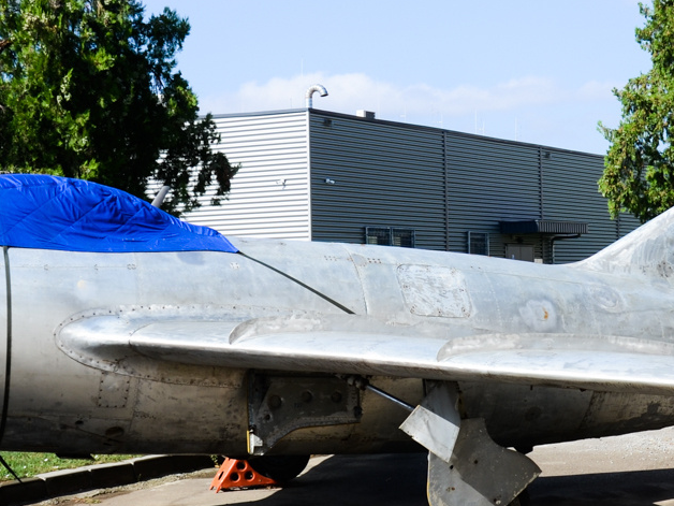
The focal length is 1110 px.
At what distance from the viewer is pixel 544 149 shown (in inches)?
1856

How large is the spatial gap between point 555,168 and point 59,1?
3136cm

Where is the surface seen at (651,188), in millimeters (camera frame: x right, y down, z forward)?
(8326, -1717, 29127)

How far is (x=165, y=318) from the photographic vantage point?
9.02 meters

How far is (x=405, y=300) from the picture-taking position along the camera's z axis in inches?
390

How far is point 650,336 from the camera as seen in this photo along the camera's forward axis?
10.7 metres

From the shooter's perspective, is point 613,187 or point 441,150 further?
point 441,150

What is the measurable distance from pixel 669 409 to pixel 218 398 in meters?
4.63

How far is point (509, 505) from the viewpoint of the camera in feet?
29.0

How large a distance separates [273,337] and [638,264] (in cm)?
461

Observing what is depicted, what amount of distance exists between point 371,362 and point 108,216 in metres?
2.88

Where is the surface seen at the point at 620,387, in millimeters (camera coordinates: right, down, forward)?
(1995, 937, 7651)

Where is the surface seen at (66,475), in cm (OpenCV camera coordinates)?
(-299, 247, 1251)

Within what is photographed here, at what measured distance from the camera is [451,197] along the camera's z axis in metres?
41.5

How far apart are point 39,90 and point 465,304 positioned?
467 inches

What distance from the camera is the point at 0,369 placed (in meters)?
8.67

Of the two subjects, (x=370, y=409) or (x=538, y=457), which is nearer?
(x=370, y=409)

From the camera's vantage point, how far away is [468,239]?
42.3 meters

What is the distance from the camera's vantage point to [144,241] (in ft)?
31.5

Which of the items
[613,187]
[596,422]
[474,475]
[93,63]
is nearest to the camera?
[474,475]

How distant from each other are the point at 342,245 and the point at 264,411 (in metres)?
1.80

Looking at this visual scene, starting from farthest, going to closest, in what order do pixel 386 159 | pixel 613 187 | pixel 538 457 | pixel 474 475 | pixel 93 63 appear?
pixel 386 159
pixel 613 187
pixel 93 63
pixel 538 457
pixel 474 475

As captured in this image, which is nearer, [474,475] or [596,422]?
[474,475]
